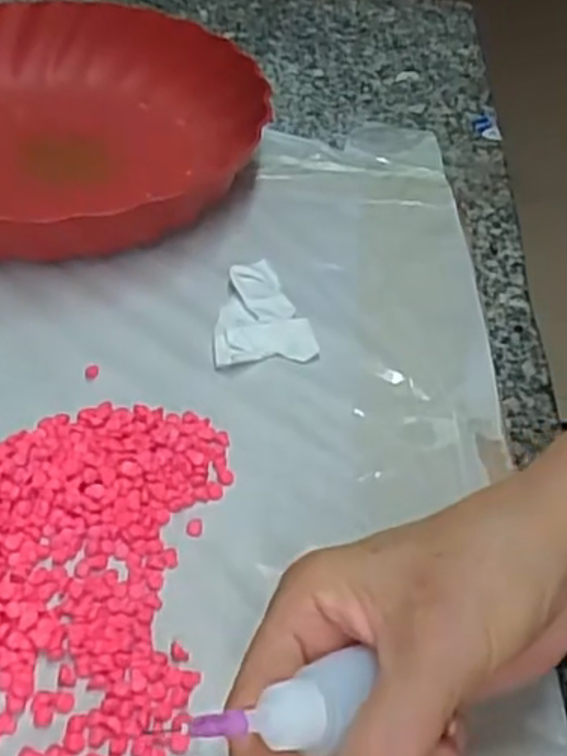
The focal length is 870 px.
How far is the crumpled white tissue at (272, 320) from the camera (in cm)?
42.9
